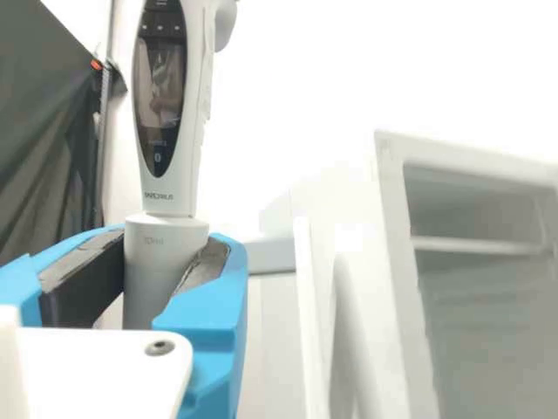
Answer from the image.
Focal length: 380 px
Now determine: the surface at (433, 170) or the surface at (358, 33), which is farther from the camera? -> The surface at (358, 33).
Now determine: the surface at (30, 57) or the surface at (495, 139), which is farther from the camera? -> The surface at (30, 57).
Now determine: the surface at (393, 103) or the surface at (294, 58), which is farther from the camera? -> The surface at (294, 58).
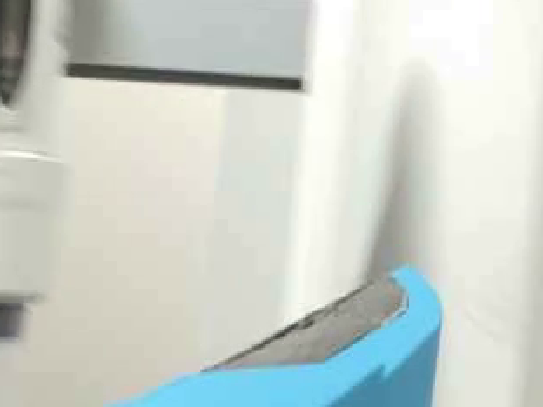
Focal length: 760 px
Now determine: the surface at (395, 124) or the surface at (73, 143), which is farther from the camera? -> The surface at (73, 143).
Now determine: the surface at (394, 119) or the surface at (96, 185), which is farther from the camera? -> The surface at (96, 185).
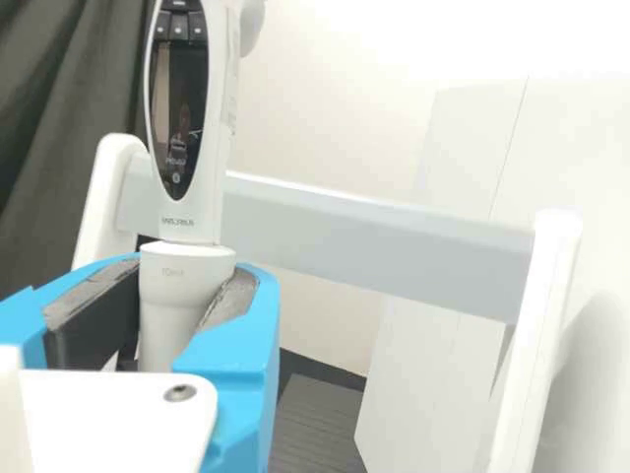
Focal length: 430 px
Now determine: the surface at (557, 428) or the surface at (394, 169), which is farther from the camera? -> The surface at (394, 169).
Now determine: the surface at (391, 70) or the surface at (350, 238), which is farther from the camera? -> The surface at (391, 70).
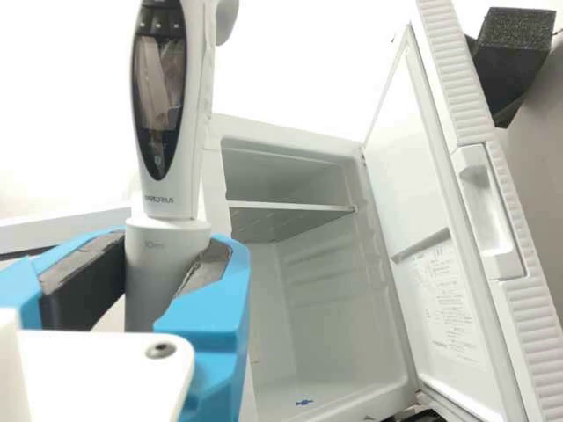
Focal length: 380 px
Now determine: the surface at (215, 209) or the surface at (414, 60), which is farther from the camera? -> The surface at (215, 209).
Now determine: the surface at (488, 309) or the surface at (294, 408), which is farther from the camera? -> The surface at (294, 408).
